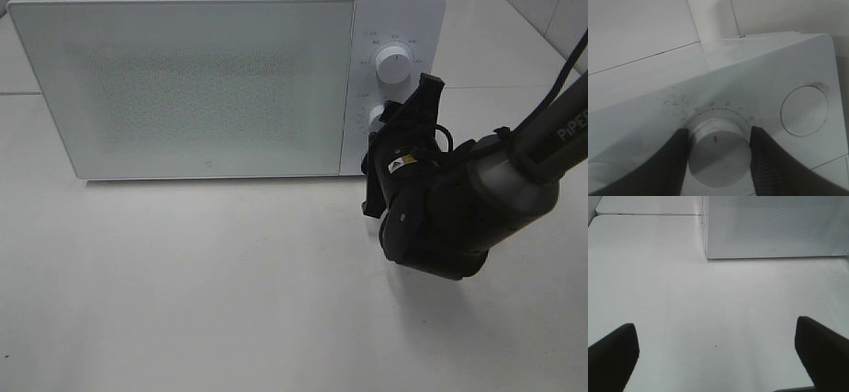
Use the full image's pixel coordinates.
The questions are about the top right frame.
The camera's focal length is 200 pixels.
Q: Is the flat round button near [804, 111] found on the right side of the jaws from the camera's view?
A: Yes.
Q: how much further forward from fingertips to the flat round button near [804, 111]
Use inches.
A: Approximately 0.7 inches.
